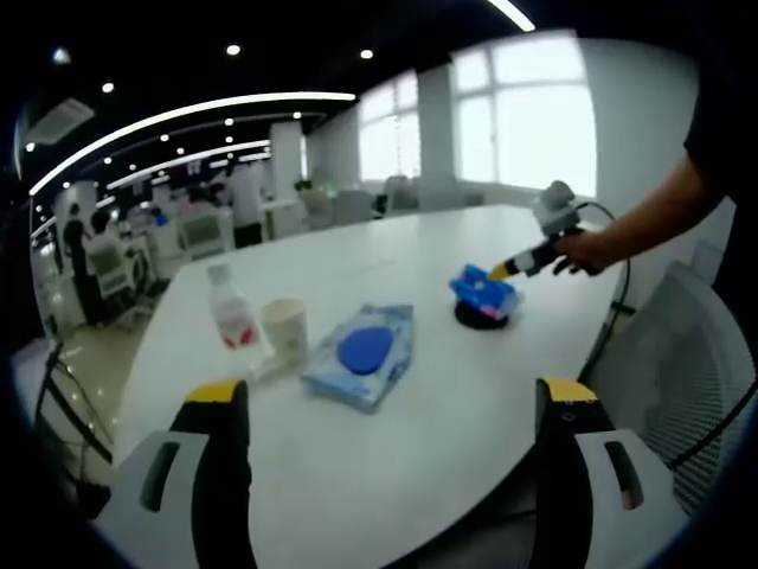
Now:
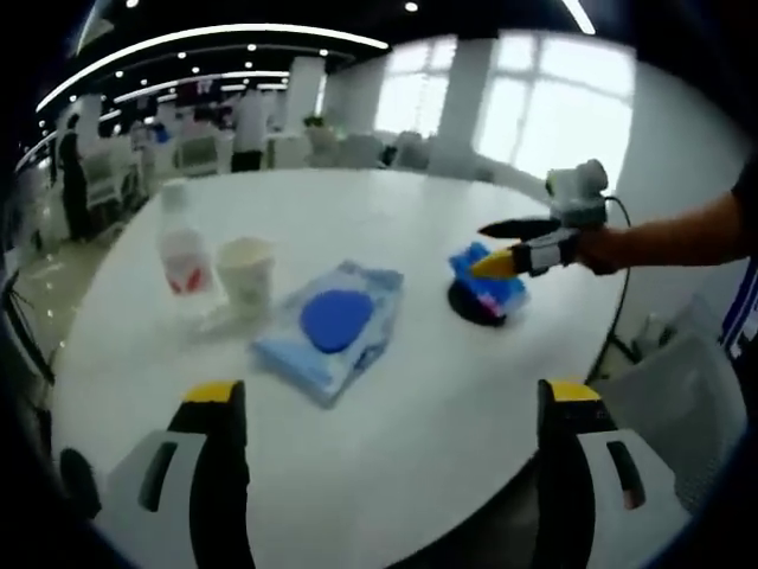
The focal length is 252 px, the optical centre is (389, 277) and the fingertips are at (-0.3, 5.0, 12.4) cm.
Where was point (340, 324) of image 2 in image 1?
[370, 351]
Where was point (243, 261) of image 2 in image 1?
[281, 317]
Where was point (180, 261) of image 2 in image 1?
[233, 321]
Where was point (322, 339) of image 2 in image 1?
[358, 365]
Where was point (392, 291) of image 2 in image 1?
[406, 319]
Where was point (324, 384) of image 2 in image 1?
[365, 395]
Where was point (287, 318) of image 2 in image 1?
[324, 355]
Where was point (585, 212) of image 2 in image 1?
[555, 223]
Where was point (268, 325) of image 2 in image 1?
[310, 363]
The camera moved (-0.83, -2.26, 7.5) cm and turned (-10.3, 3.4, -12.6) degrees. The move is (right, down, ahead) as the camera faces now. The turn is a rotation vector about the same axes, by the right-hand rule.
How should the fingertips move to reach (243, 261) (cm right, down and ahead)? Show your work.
In image 1: (281, 317)
Lens distortion: too large to triangulate
Depth by eye ≈ 24.2 cm
Right of the camera ≈ -16.0 cm
Down from the camera ≈ -1.8 cm
From the fingertips = (right, down, depth) - fingertips = (-16.0, -1.8, 24.2) - (-0.3, 5.0, 12.4) = (-15.7, -6.8, 11.8) cm
If I closed now, would that point be between the fingertips? no
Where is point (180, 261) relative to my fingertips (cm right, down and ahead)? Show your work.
In image 1: (233, 321)
Lens distortion: too large to triangulate
Depth by eye ≈ 18.3 cm
Right of the camera ≈ -20.5 cm
Down from the camera ≈ -1.6 cm
From the fingertips = (right, down, depth) - fingertips = (-20.5, -1.6, 18.3) - (-0.3, 5.0, 12.4) = (-20.2, -6.6, 5.9) cm
If I closed now, would that point be between the fingertips? no
